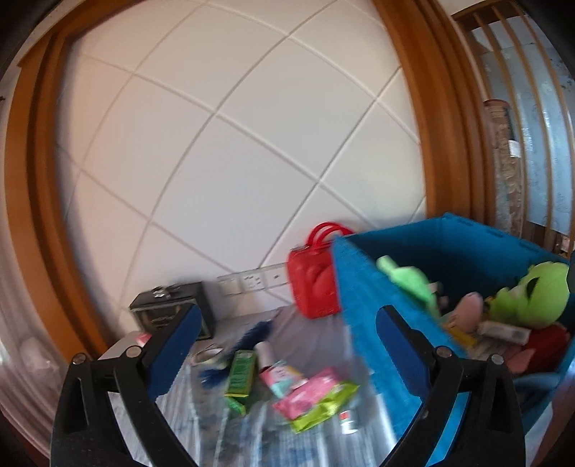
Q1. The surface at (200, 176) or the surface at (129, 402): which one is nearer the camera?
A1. It's the surface at (129, 402).

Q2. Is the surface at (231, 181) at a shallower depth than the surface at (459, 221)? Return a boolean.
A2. false

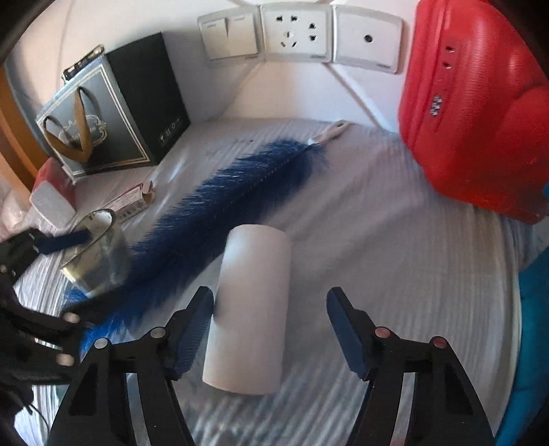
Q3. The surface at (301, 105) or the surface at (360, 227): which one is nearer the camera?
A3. It's the surface at (360, 227).

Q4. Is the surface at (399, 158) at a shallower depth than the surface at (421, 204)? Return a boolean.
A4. false

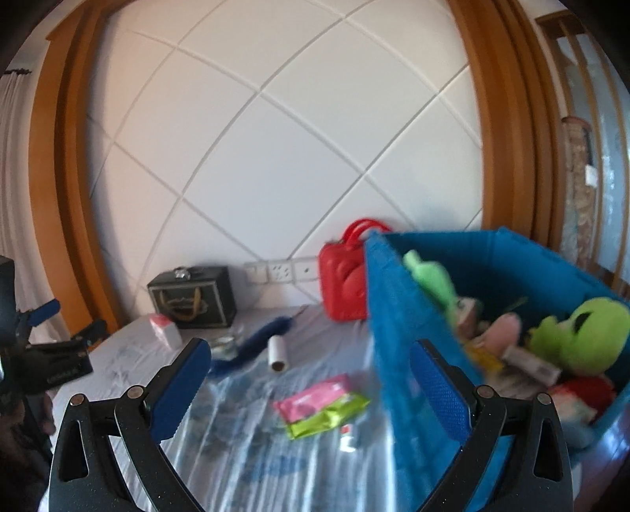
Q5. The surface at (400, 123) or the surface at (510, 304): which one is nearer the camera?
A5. It's the surface at (510, 304).

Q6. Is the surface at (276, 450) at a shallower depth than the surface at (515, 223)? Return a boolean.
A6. true

